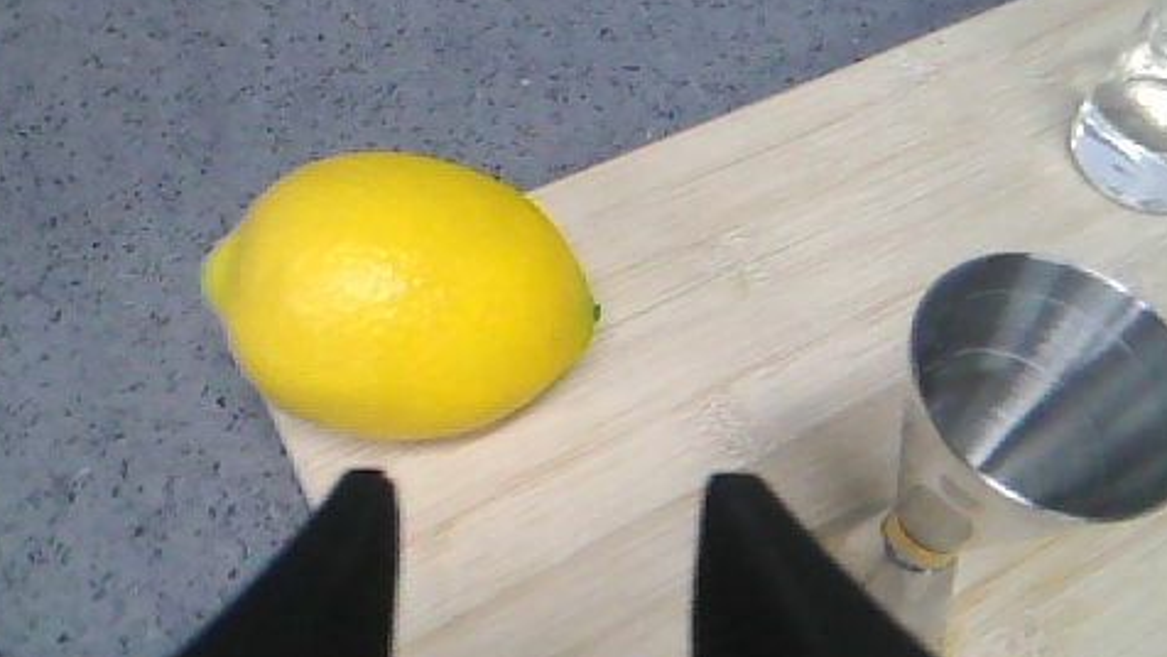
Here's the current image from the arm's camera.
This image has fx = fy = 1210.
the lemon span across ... 75 mm
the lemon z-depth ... 257 mm
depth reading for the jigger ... 210 mm
